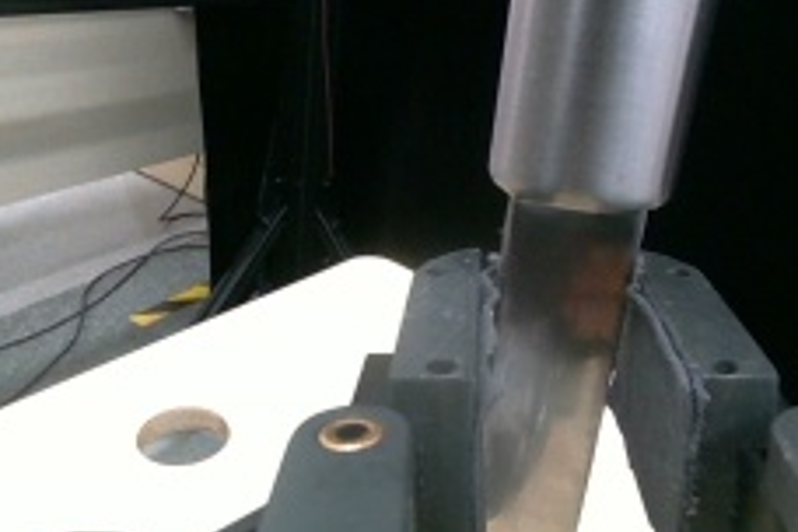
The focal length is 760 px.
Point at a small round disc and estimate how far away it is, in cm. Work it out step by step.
Position in the image: (180, 435)
Endpoints: (138, 435), (229, 435)
Apparent size = 229 - 138 = 91 px
Physical size ≈ 4.9 cm
Depth = focal length × physical size / apparent size = 760 × 4.9 / 91 = 40.9 cm
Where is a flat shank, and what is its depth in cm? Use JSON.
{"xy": [544, 372], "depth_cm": 9.6}
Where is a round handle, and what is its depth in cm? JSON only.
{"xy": [603, 19], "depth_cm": 8.5}
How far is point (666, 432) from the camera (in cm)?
8.4
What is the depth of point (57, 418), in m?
0.420
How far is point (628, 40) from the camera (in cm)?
8.6
